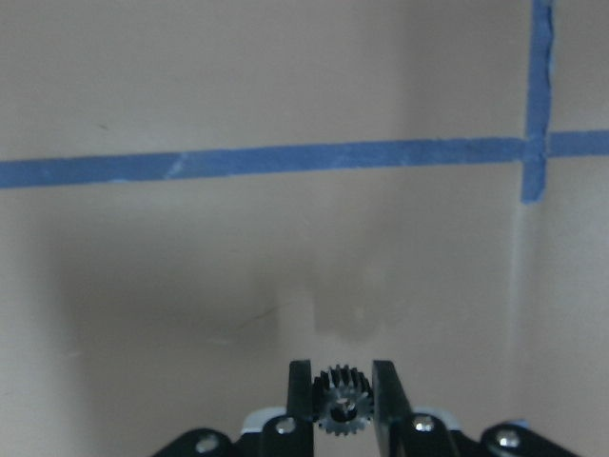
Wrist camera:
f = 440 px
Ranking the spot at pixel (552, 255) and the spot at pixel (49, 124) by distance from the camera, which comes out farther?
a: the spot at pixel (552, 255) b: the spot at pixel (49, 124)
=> a
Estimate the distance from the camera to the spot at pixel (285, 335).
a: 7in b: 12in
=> a
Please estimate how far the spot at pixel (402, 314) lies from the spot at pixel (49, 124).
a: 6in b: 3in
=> a
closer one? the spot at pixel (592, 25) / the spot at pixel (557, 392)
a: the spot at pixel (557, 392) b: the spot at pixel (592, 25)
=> b
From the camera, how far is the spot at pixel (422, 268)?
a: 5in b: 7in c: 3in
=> b
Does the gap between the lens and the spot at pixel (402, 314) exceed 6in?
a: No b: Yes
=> b
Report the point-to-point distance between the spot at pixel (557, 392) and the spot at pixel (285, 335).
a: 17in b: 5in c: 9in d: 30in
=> b
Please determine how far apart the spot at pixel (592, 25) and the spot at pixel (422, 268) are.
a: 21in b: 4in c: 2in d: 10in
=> b
